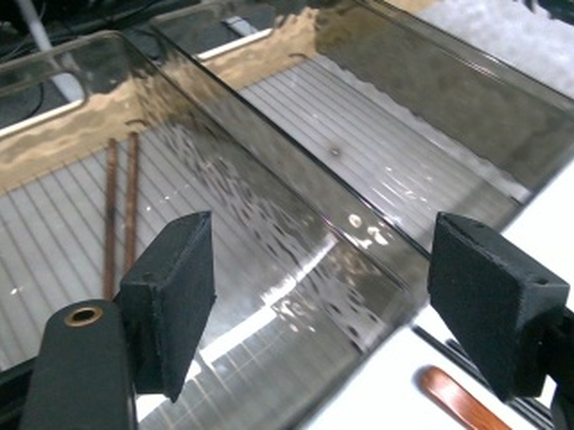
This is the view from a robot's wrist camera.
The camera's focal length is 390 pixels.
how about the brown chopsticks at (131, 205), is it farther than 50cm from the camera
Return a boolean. false
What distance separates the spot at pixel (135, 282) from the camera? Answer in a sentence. That's 7cm.
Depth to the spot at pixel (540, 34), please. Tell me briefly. Somewhere near 37cm.
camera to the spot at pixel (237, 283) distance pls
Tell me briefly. 24cm or so.
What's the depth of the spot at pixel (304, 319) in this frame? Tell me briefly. Approximately 23cm.
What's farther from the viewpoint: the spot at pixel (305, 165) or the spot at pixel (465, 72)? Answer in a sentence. My answer is the spot at pixel (465, 72).
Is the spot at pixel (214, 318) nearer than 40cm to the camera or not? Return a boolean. true
